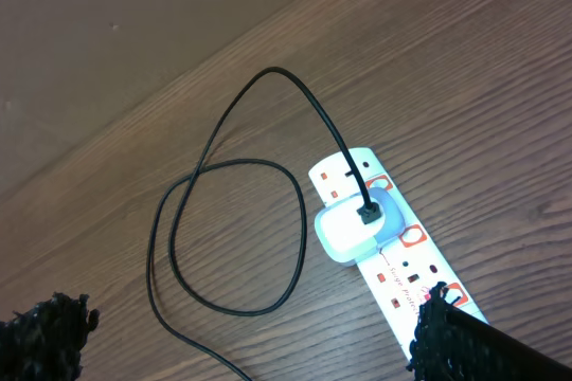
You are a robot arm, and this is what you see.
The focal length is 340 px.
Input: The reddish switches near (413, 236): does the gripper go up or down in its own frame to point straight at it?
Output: Move down.
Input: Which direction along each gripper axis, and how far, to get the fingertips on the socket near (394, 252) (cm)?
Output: Move 11.8 cm to the right, 9.9 cm down and 17.2 cm forward.
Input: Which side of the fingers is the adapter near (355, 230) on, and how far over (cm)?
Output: 8.1 cm to the right or so.
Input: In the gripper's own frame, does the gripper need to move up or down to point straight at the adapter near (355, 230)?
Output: Move the gripper down.
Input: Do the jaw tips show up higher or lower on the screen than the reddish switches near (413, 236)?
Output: In the frame, the jaw tips appear lower than the reddish switches near (413, 236).
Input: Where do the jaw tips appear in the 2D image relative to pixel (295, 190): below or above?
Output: In the 2D image, the jaw tips are below pixel (295, 190).
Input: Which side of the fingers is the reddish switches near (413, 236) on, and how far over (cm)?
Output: 13.5 cm to the right or so.
